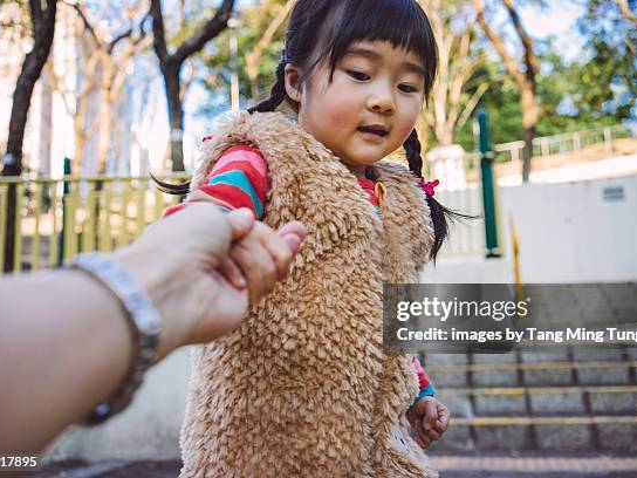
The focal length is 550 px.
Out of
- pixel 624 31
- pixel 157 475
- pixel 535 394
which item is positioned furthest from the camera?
pixel 624 31

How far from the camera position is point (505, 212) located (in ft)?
30.2

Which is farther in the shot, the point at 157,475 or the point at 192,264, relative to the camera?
the point at 157,475

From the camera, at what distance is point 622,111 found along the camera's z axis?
1408cm

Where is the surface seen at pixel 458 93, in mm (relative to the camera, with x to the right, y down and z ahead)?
(4191, -4365, 16500)

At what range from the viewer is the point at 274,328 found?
3.00 feet

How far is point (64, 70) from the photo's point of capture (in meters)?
14.7

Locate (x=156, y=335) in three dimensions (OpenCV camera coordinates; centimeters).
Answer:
(-13, 8, 45)

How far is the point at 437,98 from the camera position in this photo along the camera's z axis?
50.1 ft

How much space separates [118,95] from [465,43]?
10294 millimetres

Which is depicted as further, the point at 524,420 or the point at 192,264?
the point at 524,420

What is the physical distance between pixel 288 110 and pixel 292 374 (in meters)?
0.58

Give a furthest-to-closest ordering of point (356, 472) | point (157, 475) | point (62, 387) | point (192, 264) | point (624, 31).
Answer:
point (624, 31), point (157, 475), point (356, 472), point (192, 264), point (62, 387)

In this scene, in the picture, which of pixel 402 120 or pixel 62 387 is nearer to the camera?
pixel 62 387

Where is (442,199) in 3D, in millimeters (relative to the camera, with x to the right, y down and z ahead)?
(1479, -470, 6598)

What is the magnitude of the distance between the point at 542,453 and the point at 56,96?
17.4 meters

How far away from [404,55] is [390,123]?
134mm

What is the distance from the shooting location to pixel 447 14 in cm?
1525

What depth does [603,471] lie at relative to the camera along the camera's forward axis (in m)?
3.46

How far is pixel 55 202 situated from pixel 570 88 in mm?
19539

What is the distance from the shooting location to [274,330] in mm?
914

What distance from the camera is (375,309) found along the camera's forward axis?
0.99 m

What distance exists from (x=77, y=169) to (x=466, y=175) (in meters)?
7.86
